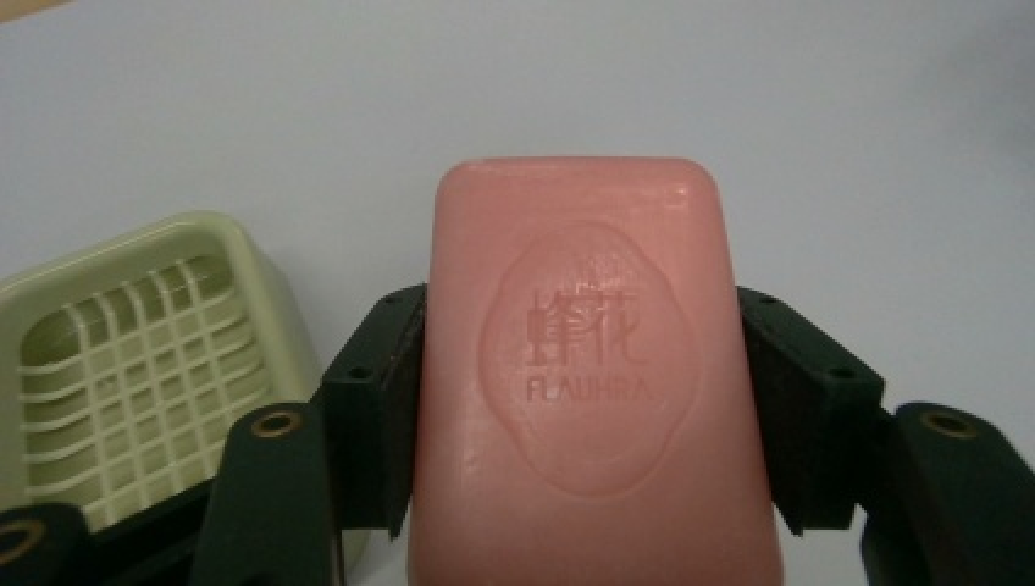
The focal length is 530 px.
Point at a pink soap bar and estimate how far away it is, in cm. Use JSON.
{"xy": [591, 482], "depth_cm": 6.6}
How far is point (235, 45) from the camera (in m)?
0.265
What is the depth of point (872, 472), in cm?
6.6
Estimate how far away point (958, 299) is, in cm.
19.2
